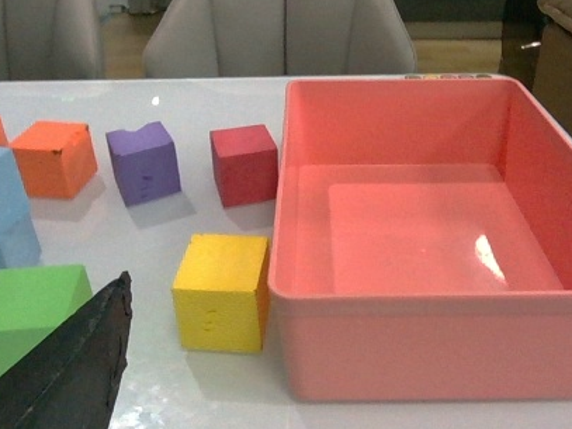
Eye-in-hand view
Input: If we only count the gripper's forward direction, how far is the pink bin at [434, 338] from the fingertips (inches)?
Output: 6.5 inches.
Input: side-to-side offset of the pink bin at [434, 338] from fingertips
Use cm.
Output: Right by 7.7 centimeters.
